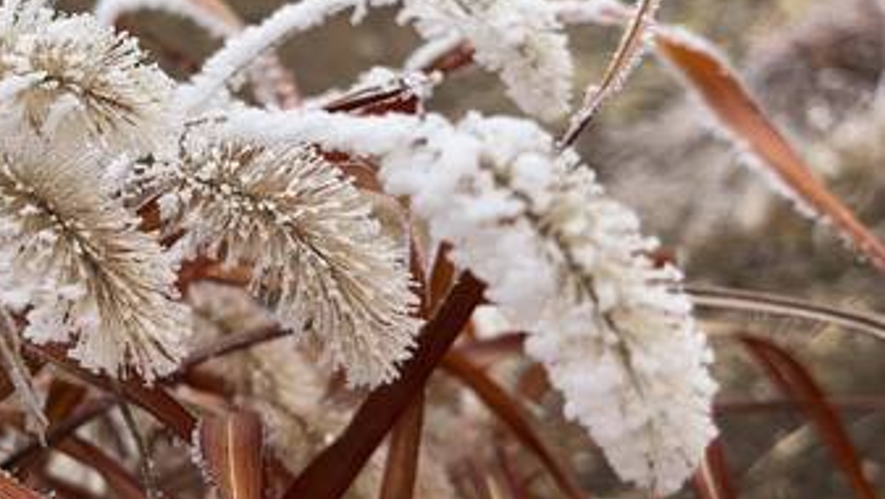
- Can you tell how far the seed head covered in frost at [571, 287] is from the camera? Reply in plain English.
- Maybe 41.8 cm.
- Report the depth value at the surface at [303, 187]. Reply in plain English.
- The camera is 48.7 cm from the surface at [303, 187].
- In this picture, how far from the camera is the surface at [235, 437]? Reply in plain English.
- About 53.4 cm.
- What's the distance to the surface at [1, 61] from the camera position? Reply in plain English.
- Roughly 48.6 cm from the viewpoint.
